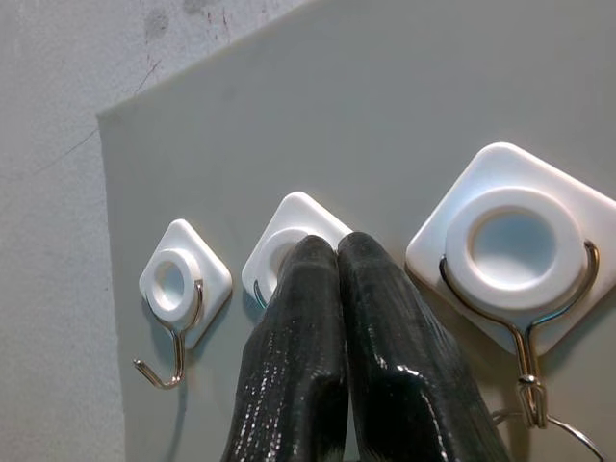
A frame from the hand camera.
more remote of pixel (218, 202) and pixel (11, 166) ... pixel (11, 166)
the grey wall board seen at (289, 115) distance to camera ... 148 mm
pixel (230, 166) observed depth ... 164 mm
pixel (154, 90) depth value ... 194 mm
